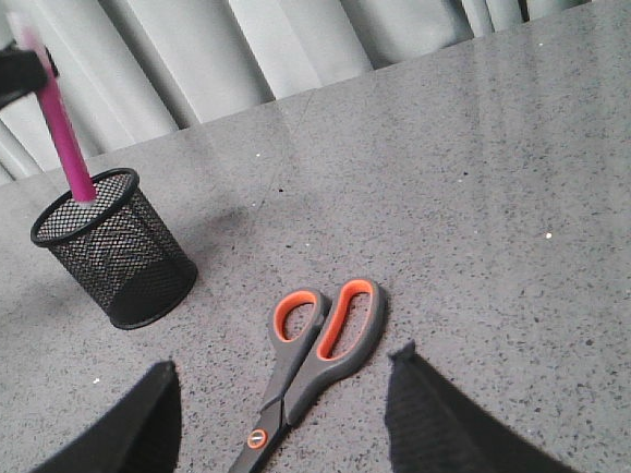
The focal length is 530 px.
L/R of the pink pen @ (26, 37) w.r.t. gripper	left
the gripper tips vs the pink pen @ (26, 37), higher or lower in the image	lower
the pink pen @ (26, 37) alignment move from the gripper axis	0.16 metres left, then 0.08 metres up
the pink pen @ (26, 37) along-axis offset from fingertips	0.27 metres
